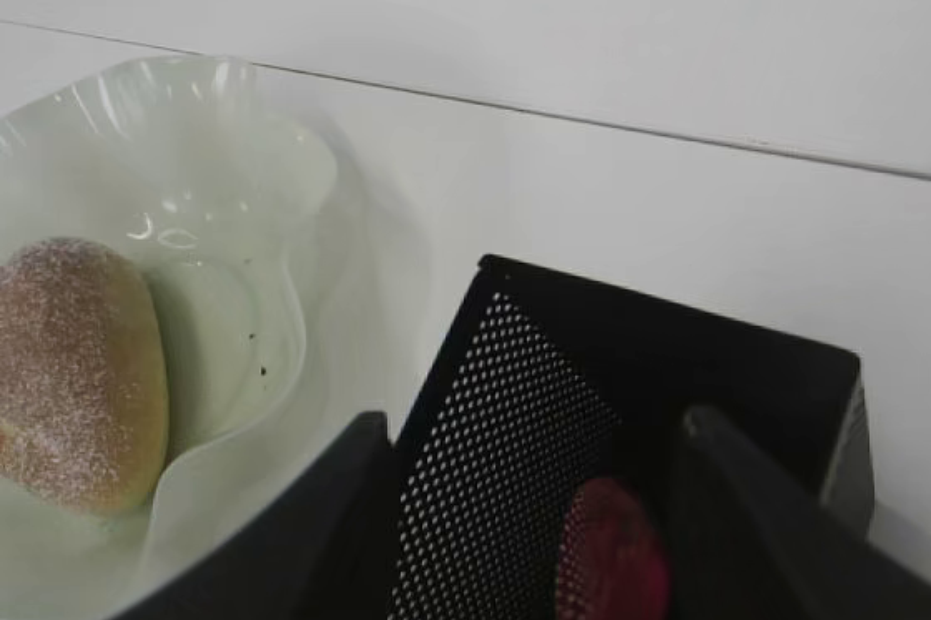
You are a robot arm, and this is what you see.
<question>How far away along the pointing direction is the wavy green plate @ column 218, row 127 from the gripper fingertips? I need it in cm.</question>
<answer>22.7 centimeters.</answer>
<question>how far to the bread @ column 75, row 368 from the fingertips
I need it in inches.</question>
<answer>8.2 inches.</answer>
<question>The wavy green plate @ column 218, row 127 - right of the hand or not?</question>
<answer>No.</answer>
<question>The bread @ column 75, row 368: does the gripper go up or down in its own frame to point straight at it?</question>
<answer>Down.</answer>
